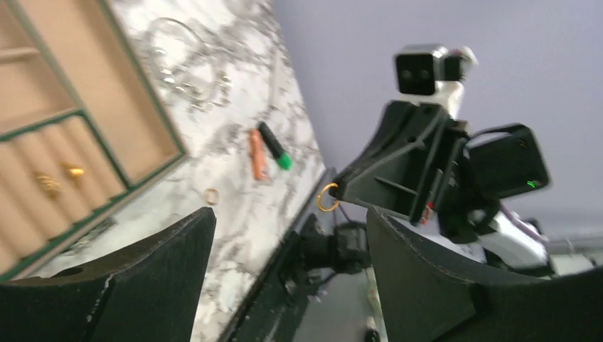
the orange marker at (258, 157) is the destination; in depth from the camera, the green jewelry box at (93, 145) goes farther
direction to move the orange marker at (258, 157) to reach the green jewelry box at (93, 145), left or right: left
